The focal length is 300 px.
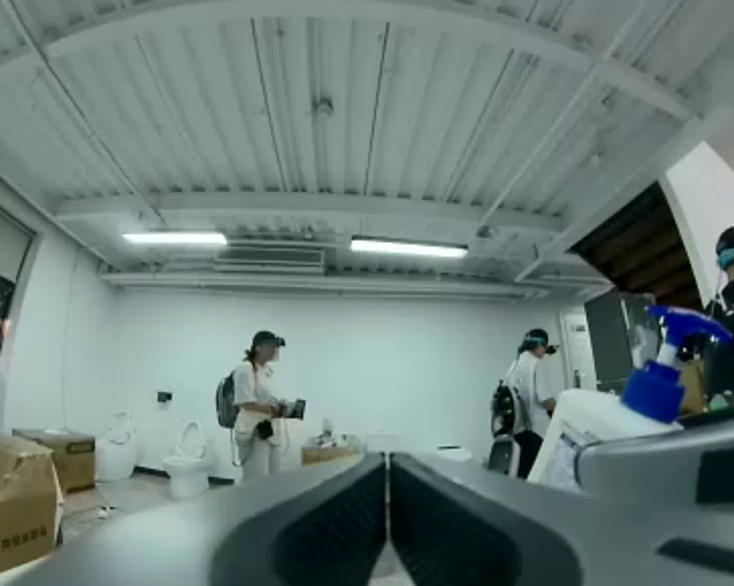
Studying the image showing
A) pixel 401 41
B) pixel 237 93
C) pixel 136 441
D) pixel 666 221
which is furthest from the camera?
pixel 136 441

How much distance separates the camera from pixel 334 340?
3918mm

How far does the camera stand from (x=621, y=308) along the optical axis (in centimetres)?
225.1

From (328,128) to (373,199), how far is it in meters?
0.81

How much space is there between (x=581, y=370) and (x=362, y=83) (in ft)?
15.53

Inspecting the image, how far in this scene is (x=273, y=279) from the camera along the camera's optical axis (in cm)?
361.0

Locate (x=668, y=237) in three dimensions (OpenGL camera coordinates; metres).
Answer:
(3.019, 0.602, -2.252)

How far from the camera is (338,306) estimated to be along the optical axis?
4.08 m

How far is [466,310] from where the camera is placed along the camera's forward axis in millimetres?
4183

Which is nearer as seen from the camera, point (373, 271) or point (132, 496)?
point (132, 496)

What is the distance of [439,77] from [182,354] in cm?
409.9

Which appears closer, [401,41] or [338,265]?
[401,41]

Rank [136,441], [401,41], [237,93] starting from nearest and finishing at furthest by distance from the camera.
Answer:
[401,41], [237,93], [136,441]

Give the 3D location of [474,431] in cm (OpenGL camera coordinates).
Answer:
(138.3, -181.4, -361.1)

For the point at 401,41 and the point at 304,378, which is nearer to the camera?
the point at 401,41

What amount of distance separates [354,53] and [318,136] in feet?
2.30

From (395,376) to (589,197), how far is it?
2.98 m

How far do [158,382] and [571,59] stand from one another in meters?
5.06

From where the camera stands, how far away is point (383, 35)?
140.1cm

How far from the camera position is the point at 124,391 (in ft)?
11.23

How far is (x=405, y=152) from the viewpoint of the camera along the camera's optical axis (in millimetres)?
2247

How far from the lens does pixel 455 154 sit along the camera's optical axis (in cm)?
222.8

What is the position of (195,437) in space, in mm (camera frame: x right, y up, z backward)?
(-1981, -1624, -3061)
